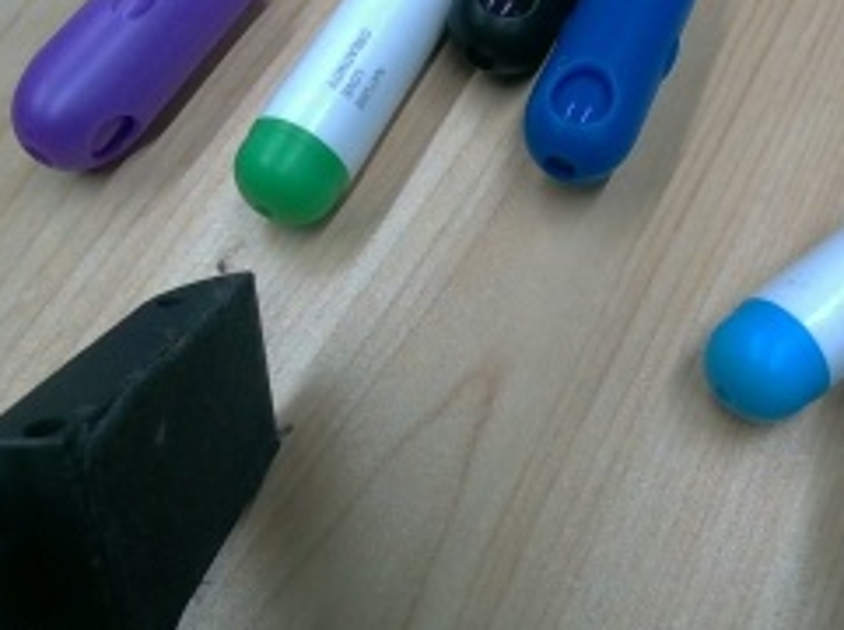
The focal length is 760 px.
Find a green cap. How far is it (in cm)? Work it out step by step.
Position in the image: (292, 176)
Edge pixels: (240, 147), (337, 202)
Size in pixels = √((337 − 240)² + (202 − 147)²) = 112 px
Actual size ≈ 1.5 cm
Distance from the camera = focal length × actual size / size in pixels = 760 × 1.5 / 112 = 10.2 cm
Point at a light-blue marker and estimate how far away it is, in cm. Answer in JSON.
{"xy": [828, 309], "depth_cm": 9.1}
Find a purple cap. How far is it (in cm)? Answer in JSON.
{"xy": [106, 75], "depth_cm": 10.6}
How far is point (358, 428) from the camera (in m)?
0.10
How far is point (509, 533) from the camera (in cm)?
9.4
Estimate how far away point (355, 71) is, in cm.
10.5
